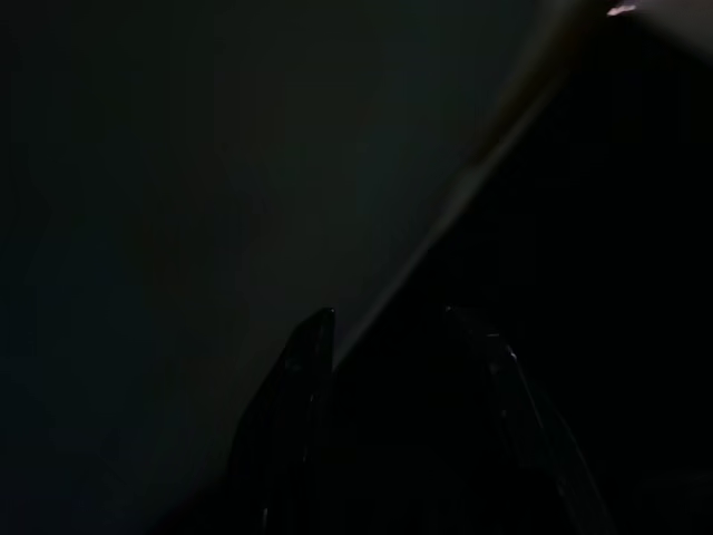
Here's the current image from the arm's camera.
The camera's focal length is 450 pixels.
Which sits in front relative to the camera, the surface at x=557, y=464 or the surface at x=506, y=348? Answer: The surface at x=557, y=464 is in front.
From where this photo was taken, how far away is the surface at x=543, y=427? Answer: Roughly 2.9 inches.
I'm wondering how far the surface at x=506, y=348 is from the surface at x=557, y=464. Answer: Roughly 1.0 inches in a straight line.
